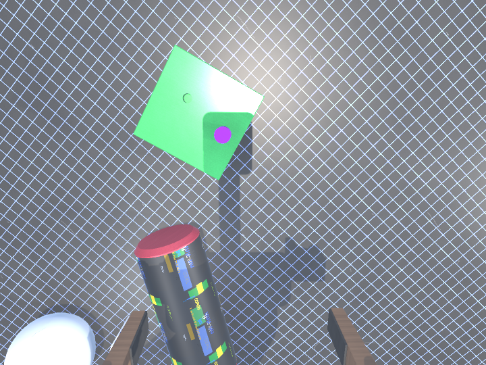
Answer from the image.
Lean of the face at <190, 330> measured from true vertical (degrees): 79
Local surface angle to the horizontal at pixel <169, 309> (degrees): 12
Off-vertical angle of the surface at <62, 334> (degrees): 14
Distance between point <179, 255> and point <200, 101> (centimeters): 11
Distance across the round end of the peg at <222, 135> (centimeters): 1
